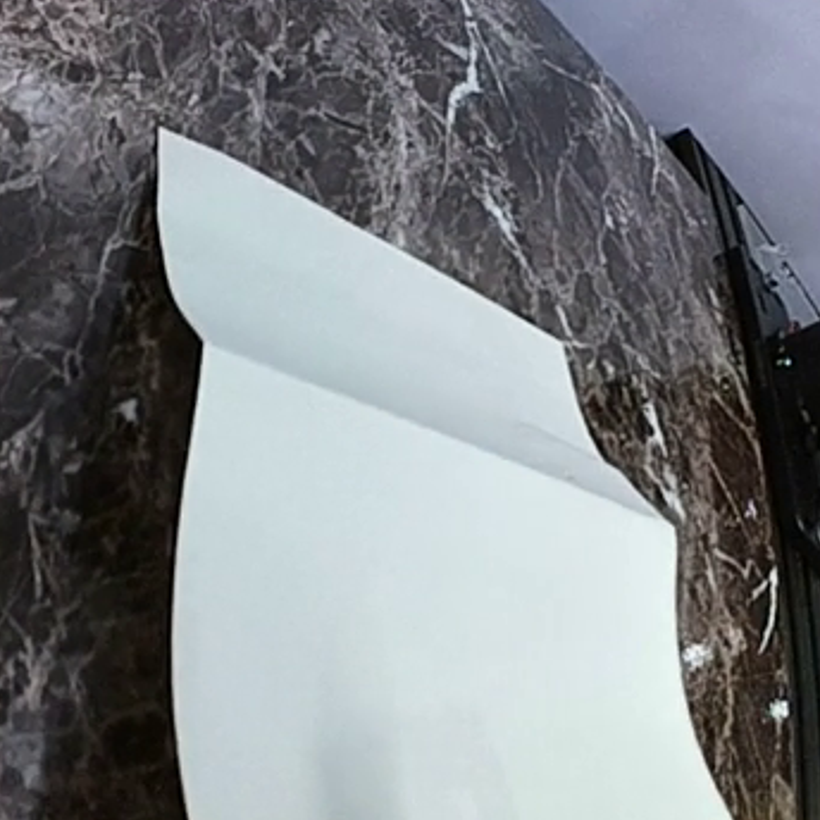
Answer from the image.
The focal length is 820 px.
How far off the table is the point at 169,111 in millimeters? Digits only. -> 0
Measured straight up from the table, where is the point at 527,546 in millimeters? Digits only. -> 23
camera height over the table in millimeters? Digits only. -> 108
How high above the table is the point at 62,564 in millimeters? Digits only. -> 0
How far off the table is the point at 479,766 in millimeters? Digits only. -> 22
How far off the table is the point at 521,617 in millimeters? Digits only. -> 22
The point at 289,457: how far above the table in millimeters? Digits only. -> 21
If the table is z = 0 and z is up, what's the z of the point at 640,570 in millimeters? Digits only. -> 24
